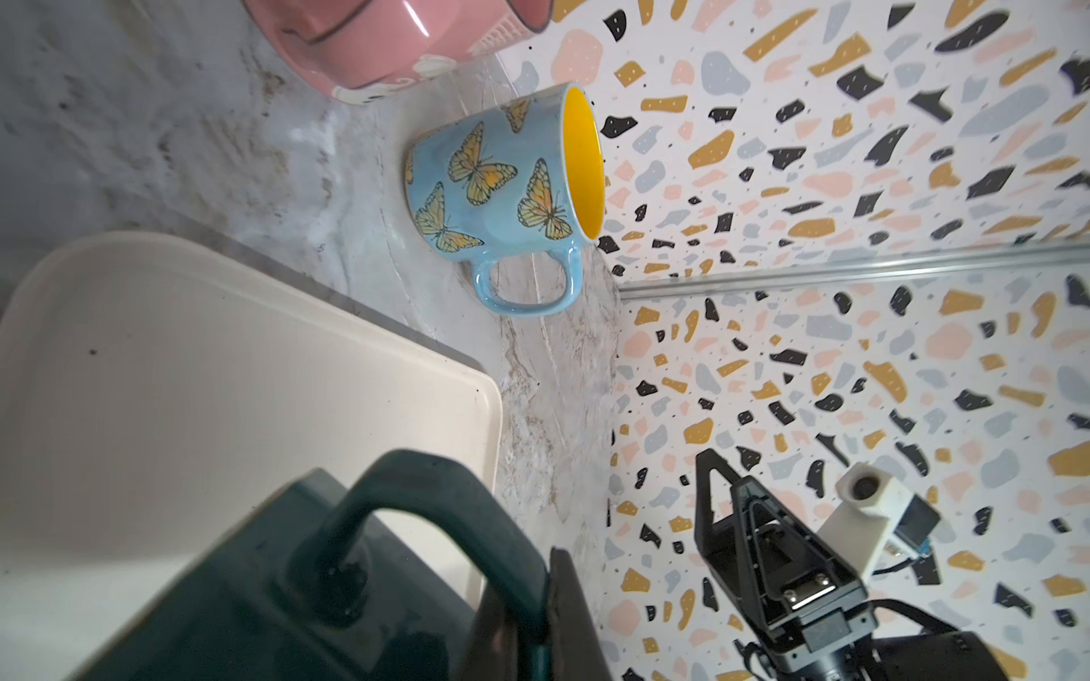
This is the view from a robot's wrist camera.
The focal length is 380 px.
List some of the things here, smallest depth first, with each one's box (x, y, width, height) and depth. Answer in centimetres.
white tray: [0, 233, 501, 446], 14.0 cm
blue butterfly mug: [404, 83, 201, 233], 21.4 cm

